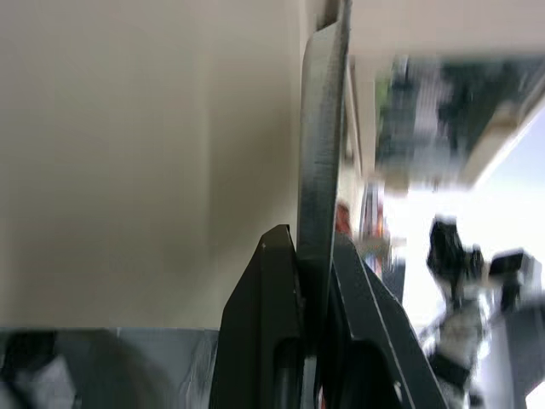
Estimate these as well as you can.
how far away is pixel [361, 90] from the camera in this shot
Roughly is fine. Answer in a sentence.
The z-distance from the camera to pixel [361, 90] is 33 cm.
Pixel [307, 248] is less than 10 cm from camera, true?
Yes
Verify: pixel [366, 116] has smaller depth from the camera than pixel [351, 285].
No
What depth would a depth sensor at the camera report for pixel [320, 116]? Roughly is fine. Answer in a sentence.
The estimated depth of pixel [320, 116] from the camera is 6 cm.
What's the camera depth reading for pixel [327, 225]? Roughly is fine. Answer in a sentence.
Looking through the camera, pixel [327, 225] is about 6 cm away.
Is pixel [346, 291] less than 3 cm out from the lens?
No
Give me the direct distance from pixel [366, 116] to pixel [307, 248]. Roughly is fine. Answer in a sentence.
The vector from pixel [366, 116] to pixel [307, 248] has a length of 33 cm.
